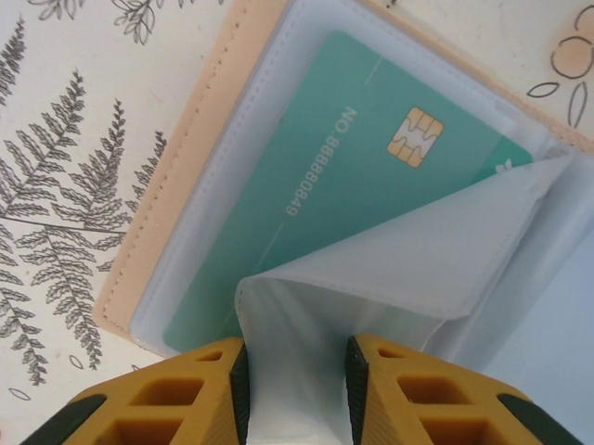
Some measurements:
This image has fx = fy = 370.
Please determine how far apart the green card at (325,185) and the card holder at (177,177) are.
0.040 m

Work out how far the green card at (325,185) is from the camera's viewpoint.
0.085 m

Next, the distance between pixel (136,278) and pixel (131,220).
0.017 m

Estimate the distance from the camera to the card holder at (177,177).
0.097 m

